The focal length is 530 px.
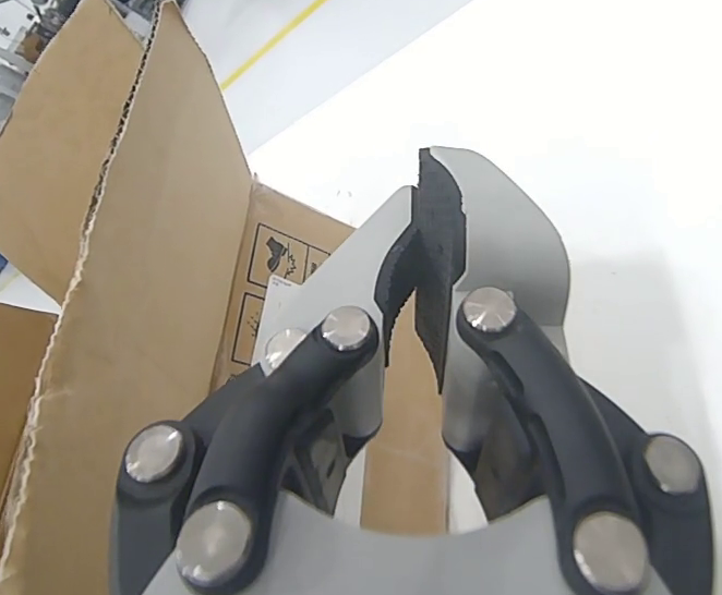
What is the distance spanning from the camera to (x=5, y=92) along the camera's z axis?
195.20 inches

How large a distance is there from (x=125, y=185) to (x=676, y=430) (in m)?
0.247

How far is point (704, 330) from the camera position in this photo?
0.778ft

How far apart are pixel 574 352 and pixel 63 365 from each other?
0.241 m

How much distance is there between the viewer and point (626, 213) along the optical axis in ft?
0.925

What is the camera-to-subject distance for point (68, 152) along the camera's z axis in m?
0.332

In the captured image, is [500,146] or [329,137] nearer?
[500,146]

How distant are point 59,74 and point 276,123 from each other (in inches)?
83.20

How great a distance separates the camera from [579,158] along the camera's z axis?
0.314 m

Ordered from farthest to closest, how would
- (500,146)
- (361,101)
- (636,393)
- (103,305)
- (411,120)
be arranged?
(361,101) > (411,120) > (500,146) > (636,393) > (103,305)

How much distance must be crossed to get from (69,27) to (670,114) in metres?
0.333

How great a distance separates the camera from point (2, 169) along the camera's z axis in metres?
0.377

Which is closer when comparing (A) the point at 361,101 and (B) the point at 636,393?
(B) the point at 636,393

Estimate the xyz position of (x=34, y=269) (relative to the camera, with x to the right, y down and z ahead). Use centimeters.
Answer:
(-27.1, -2.4, 45.7)

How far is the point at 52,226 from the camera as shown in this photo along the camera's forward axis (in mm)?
400

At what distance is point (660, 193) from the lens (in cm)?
26.9

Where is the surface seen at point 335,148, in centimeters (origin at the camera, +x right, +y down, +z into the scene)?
(-3.6, -15.7, 55.4)

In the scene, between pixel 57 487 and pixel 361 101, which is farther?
pixel 361 101

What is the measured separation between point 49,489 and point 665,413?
239 mm

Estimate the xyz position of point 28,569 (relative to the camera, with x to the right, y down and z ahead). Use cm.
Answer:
(-6.7, 5.4, 12.0)

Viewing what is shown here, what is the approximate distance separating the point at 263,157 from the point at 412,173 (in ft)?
1.028

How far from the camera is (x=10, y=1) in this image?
190.63 inches

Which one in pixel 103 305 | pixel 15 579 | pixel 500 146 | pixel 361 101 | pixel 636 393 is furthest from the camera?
pixel 361 101
